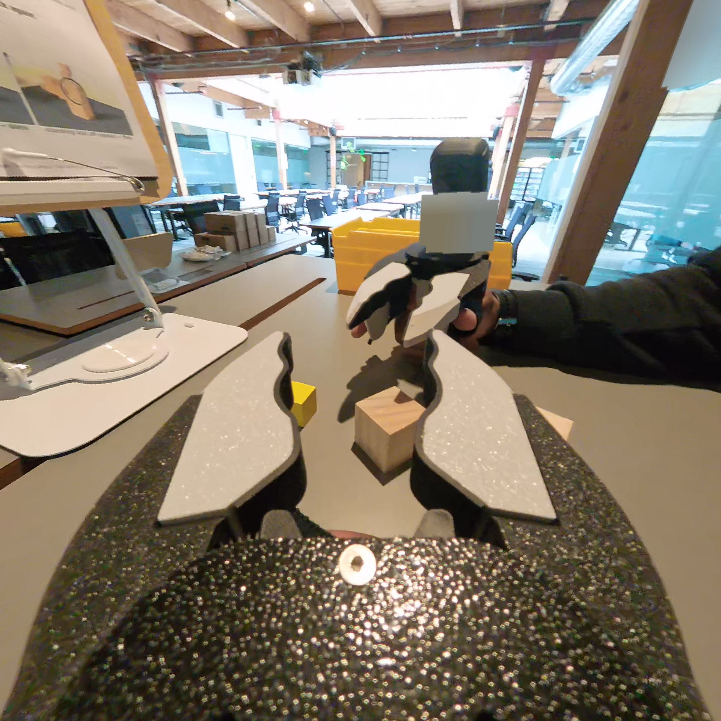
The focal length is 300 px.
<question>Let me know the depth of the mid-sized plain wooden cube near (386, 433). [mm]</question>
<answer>about 194 mm</answer>
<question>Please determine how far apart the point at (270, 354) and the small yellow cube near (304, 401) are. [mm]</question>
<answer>about 136 mm</answer>
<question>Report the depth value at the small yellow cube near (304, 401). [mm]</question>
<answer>about 241 mm</answer>
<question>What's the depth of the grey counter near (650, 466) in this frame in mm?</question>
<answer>about 227 mm</answer>
